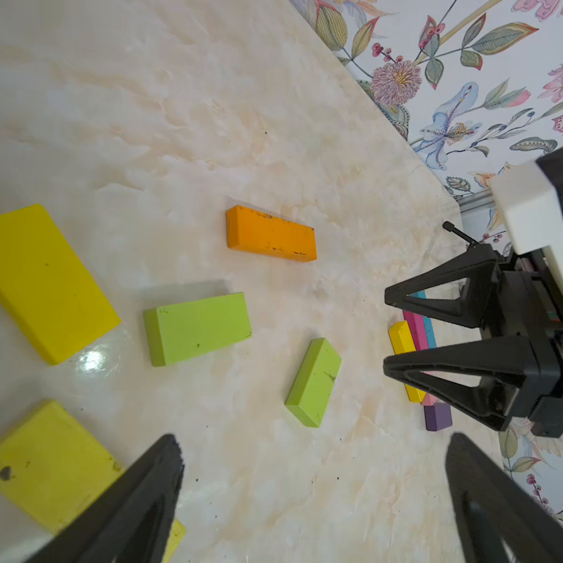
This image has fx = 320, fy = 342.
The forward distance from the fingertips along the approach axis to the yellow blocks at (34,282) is 5.4 cm.
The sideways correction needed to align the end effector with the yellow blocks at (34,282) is 11.7 cm to the left.
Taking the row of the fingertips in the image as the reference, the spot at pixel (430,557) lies below it.
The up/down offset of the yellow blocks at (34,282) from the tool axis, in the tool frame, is 2.6 cm up.
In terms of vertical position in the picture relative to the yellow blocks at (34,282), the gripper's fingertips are further down.
